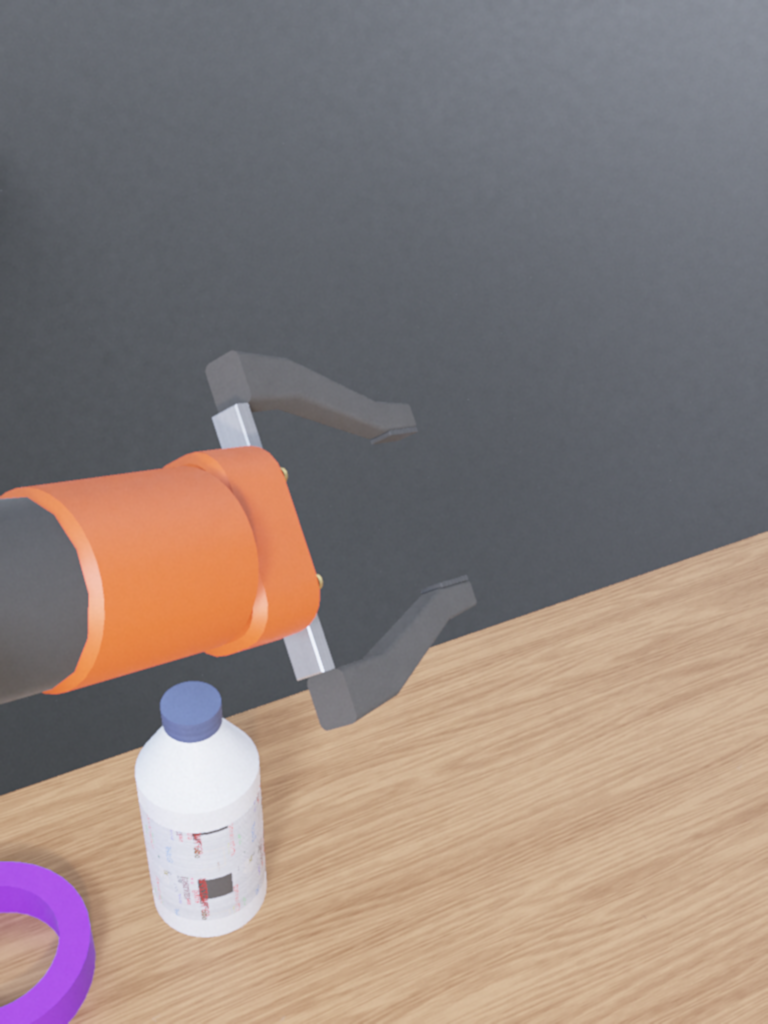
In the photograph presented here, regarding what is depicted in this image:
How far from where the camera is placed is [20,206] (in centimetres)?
295.4

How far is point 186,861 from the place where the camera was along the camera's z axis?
655mm

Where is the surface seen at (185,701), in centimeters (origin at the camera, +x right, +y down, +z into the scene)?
(-9.9, 9.4, 62.9)

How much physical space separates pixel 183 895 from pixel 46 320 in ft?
6.656

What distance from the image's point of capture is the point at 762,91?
12.062 feet

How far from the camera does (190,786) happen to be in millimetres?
629

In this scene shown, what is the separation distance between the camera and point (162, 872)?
67.1cm

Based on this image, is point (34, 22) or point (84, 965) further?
point (34, 22)

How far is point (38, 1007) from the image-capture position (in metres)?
0.634

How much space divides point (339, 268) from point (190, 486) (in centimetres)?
244.7

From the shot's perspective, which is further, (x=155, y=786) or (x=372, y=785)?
(x=372, y=785)

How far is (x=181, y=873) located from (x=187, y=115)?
3083 millimetres

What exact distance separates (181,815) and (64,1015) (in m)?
0.124

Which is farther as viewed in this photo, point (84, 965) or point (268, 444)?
point (268, 444)

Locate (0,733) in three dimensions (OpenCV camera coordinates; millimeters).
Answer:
(-504, 291, 1658)

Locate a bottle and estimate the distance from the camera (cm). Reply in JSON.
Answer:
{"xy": [202, 815], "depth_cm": 63.3}

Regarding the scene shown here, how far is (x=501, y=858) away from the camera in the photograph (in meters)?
0.740

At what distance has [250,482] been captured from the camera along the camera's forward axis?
0.365 metres
